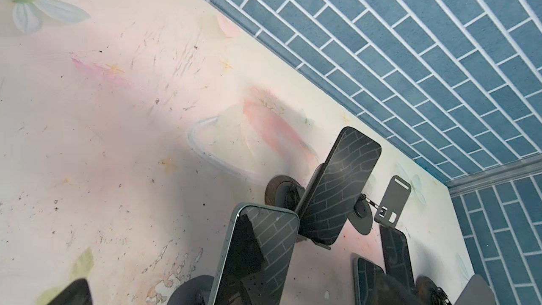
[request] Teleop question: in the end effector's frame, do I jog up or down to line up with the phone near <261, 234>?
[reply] down
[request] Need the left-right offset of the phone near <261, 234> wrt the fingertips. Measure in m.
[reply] right: 0.029
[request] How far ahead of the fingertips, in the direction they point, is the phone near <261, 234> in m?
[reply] 0.113
